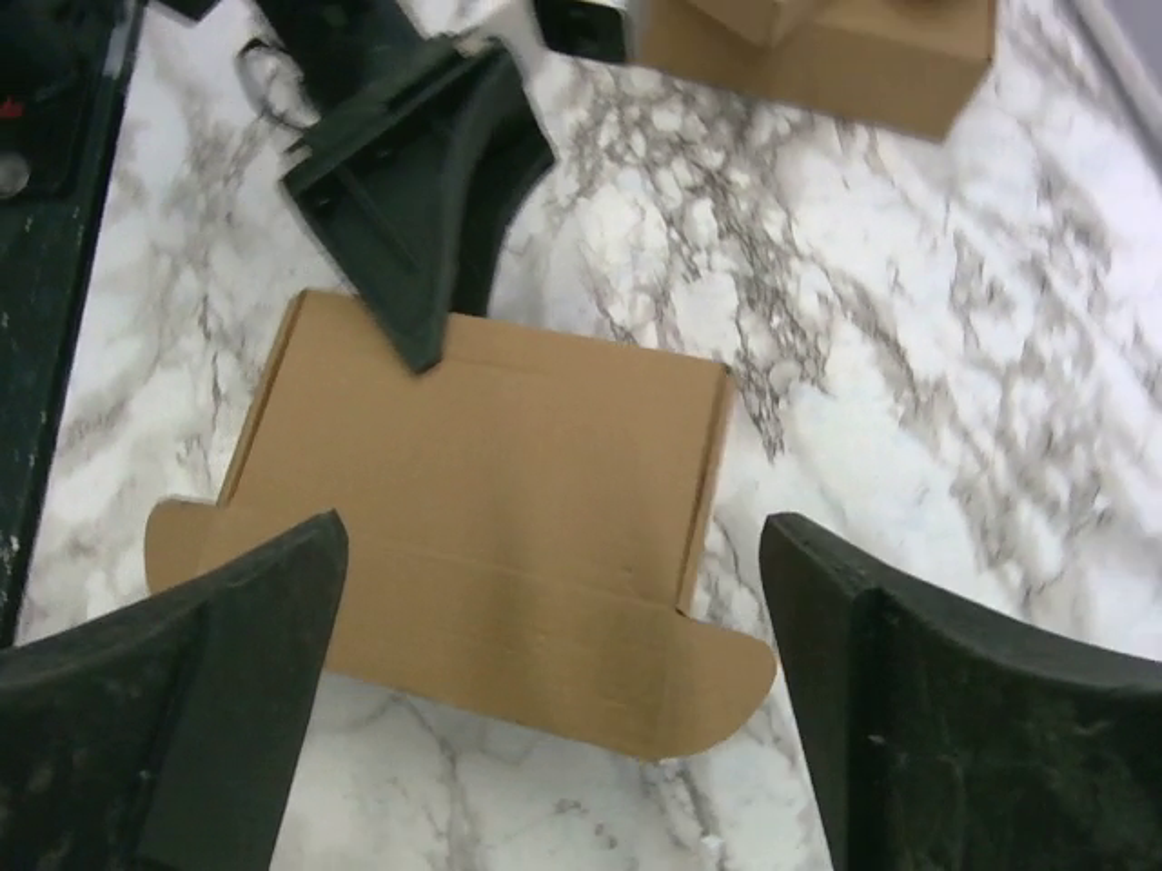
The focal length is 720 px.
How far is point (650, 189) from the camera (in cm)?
46.3
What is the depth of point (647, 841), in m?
0.31
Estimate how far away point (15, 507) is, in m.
0.35
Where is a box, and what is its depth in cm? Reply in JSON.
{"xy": [521, 490], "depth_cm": 25.9}
